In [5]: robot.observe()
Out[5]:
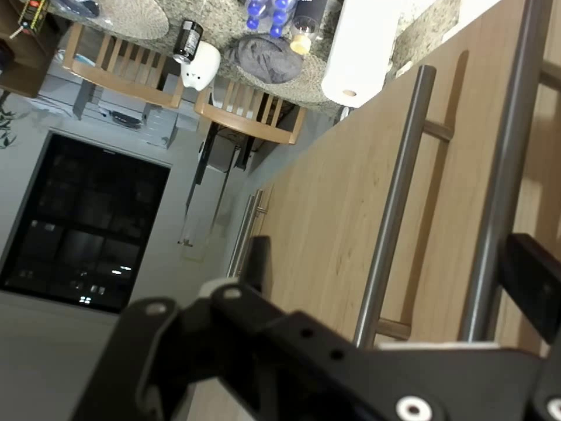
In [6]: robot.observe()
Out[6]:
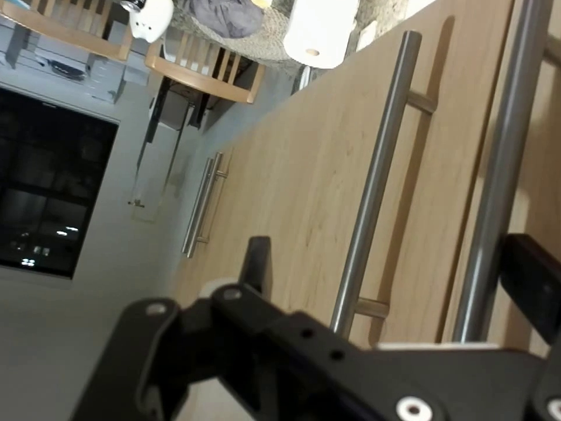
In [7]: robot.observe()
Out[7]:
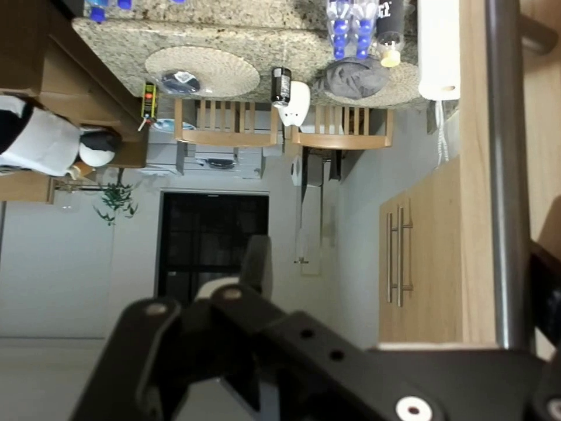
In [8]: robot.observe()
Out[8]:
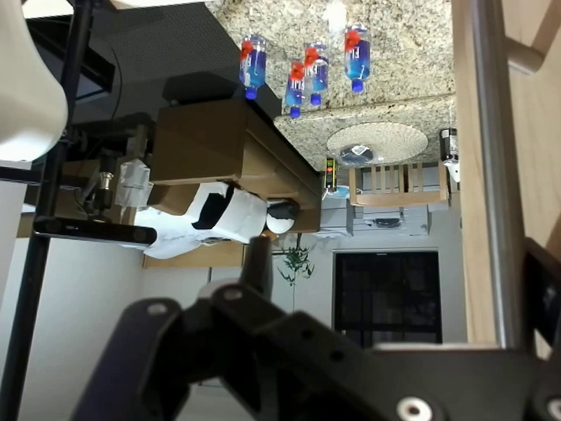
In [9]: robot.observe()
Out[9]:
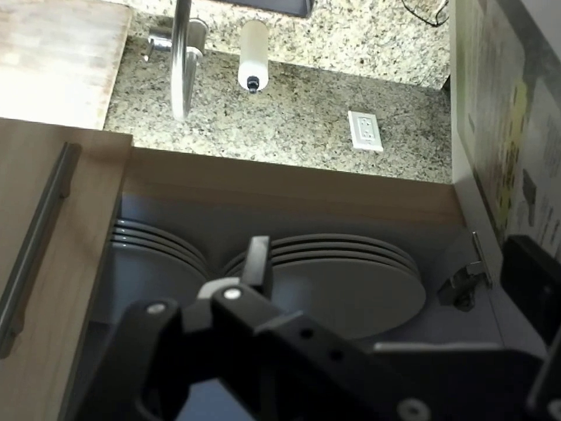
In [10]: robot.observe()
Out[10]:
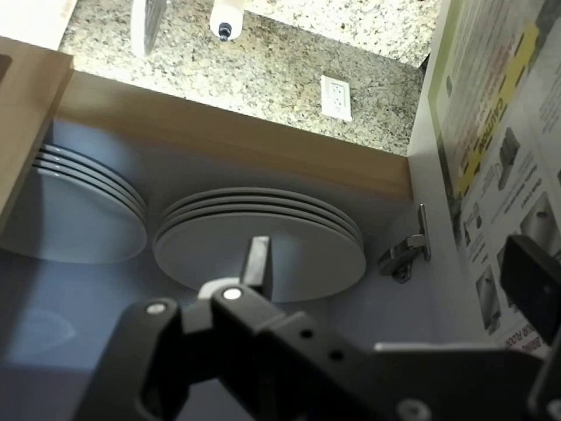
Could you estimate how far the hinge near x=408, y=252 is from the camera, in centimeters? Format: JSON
{"estimate_cm": 47.2}
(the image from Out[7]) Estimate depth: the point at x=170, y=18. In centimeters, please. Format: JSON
{"estimate_cm": 126.2}
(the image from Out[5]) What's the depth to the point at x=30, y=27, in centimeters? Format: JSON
{"estimate_cm": 140.6}
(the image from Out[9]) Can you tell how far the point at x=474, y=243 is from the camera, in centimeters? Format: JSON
{"estimate_cm": 48.0}
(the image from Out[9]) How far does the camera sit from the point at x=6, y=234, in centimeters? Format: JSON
{"estimate_cm": 37.9}
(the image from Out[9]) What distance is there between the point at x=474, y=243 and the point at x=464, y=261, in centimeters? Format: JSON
{"estimate_cm": 2.7}
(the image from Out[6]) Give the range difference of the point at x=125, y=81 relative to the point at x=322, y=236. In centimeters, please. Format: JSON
{"estimate_cm": 417.1}
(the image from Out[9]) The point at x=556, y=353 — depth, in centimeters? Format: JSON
{"estimate_cm": 8.2}
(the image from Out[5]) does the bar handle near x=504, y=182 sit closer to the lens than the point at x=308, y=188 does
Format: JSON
{"estimate": true}
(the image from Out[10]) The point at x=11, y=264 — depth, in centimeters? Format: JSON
{"estimate_cm": 60.8}
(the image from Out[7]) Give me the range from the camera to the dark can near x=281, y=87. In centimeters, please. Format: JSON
{"estimate_cm": 139.0}
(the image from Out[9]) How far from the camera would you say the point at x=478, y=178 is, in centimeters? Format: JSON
{"estimate_cm": 46.3}
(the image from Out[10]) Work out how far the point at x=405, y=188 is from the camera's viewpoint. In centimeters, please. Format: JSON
{"estimate_cm": 51.1}
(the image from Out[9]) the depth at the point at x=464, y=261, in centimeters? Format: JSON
{"estimate_cm": 49.6}
